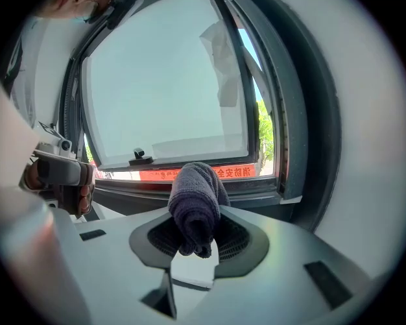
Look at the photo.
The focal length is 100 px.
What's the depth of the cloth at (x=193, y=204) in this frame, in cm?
The cloth at (x=193, y=204) is at a depth of 6.3 centimetres.

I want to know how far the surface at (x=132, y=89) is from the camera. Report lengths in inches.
Along the camera's viewing axis, the surface at (x=132, y=89) is 10.3 inches out.

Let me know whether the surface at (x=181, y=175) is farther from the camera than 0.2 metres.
No

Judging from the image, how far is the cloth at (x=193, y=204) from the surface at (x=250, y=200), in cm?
As the crow flies, the cloth at (x=193, y=204) to the surface at (x=250, y=200) is 8.7 centimetres.

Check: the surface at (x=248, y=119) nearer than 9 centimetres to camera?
No

